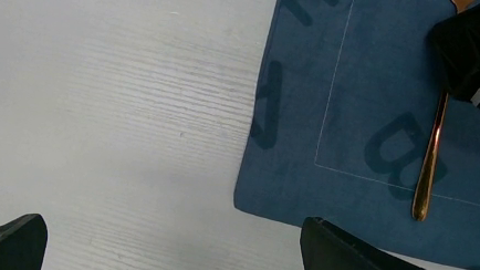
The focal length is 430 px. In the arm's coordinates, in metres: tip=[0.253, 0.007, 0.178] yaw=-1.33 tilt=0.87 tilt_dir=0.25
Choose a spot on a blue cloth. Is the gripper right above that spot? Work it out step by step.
Blue cloth: at (346, 99)
Where the gripper would land: (184, 194)
Gap right in the image ≈ 0.115 m
Gap up in the image ≈ 0.070 m
Image right, in the arm's axes = (cos(yaw), sin(yaw)) = (cos(-1.33), sin(-1.33)) = (0.238, -0.971)
Image up, in the arm's axes = (-sin(yaw), cos(yaw)) = (0.971, 0.238)
Move = gap right × image right + gap up × image up = 0.115 × (0.238, -0.971) + 0.070 × (0.971, 0.238) = (0.095, -0.095) m
New position = tip + move = (0.253, 0.007) + (0.095, -0.095) = (0.348, -0.088) m
Length of the move = √(0.095² + (-0.095)²) = 0.134 m
Lined up (within 0.02 m)? 0.134 ≥ 0.02, so no
